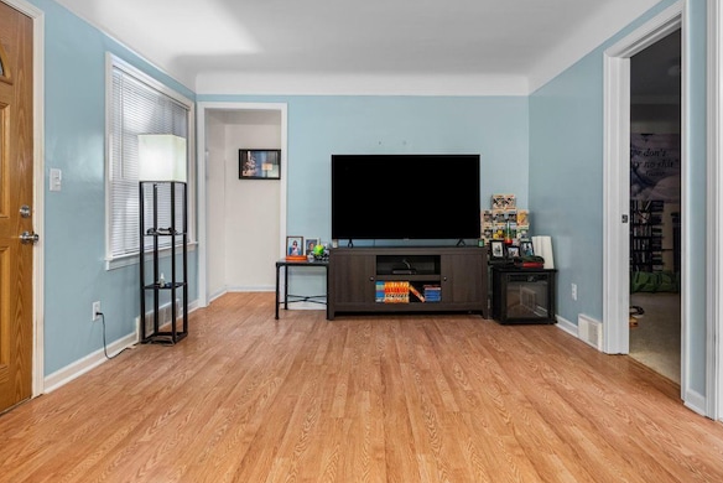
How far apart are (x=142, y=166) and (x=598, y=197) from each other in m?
3.29

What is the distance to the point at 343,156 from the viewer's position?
15.2 ft

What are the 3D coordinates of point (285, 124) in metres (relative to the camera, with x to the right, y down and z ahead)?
(-0.77, -1.18, 4.96)

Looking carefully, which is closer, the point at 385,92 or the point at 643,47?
the point at 643,47

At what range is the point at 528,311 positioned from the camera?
14.1 feet

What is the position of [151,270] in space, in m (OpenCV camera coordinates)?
(-1.72, 0.24, 4.07)

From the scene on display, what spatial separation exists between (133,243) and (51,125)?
1.30m

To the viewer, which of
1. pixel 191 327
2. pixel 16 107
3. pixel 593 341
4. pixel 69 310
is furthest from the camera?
pixel 191 327

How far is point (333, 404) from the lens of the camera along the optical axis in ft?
8.05

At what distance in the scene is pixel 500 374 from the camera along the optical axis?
2.89 m

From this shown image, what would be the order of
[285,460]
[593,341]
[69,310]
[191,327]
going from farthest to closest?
[191,327] → [593,341] → [69,310] → [285,460]

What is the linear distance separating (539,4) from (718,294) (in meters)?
2.19

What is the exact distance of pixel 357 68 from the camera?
471 cm

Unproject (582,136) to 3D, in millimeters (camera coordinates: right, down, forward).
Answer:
(1707, -807, 3728)

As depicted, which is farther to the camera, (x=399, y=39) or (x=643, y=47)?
(x=399, y=39)

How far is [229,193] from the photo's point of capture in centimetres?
631

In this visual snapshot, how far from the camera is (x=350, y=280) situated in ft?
14.9

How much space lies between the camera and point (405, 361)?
10.5 ft

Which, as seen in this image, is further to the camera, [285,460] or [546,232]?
[546,232]

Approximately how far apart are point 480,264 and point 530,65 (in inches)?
77.0

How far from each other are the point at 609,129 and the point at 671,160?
382 centimetres

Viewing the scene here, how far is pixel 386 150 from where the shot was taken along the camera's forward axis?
5.00 metres

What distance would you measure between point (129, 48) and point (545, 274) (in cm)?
377
